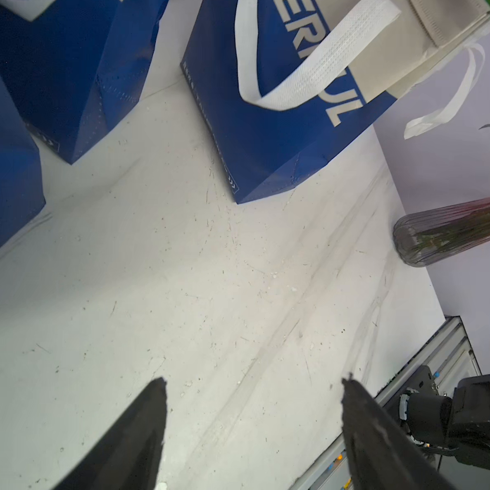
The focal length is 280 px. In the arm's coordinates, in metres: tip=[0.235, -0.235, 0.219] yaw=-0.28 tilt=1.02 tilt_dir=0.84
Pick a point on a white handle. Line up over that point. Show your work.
White handle: at (375, 10)
Going straight down, the gripper lands at: (127, 378)
Error right in the image ≈ 0.080 m
Error up in the image ≈ 0.230 m
Image right, in the arm's axes = (cos(yaw), sin(yaw)) = (cos(-0.28), sin(-0.28)) = (0.961, -0.276)
Image up, in the arm's axes = (-sin(yaw), cos(yaw)) = (0.276, 0.961)
Move = error right × image right + error up × image up = 0.080 × (0.961, -0.276) + 0.230 × (0.276, 0.961) = (0.140, 0.199) m
Goal = tip + move = (0.235, -0.235) + (0.140, 0.199) = (0.375, -0.036) m
Length of the move = √(0.140² + 0.199²) = 0.243 m
Lined up before moving (within 0.02 m)? 0.243 ≥ 0.02, so no
